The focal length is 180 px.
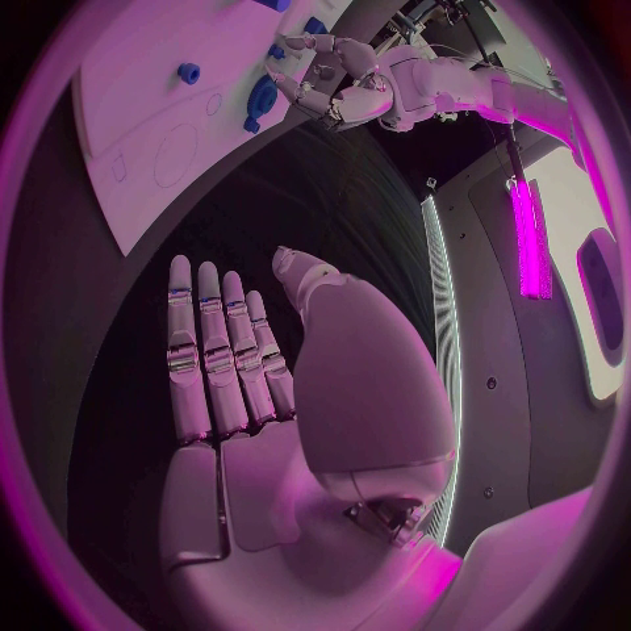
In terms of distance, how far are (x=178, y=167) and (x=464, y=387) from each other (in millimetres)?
1940

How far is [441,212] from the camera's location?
2126mm

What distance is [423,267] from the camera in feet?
5.94

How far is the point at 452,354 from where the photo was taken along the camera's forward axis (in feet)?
4.57

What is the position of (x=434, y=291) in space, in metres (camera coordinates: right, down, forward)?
(1.533, -0.240, 1.874)

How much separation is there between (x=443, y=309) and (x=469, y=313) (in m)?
0.34

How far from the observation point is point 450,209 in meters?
1.95

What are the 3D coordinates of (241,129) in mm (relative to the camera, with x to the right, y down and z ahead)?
(-110, -236, 209)

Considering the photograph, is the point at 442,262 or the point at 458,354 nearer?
the point at 458,354

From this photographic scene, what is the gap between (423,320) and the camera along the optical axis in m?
1.50

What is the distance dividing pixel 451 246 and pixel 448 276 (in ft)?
1.24

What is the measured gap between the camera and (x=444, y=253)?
188.1cm

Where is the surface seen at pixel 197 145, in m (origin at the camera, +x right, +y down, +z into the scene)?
(-0.138, -0.167, 0.152)

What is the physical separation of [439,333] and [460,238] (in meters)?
1.05

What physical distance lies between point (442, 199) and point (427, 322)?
6.265ft

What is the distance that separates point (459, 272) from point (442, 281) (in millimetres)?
240

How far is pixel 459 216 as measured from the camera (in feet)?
5.75

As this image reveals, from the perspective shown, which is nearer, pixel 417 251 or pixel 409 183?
pixel 417 251

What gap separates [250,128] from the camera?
0.21 meters

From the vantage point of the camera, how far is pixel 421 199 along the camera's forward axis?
100.62 inches
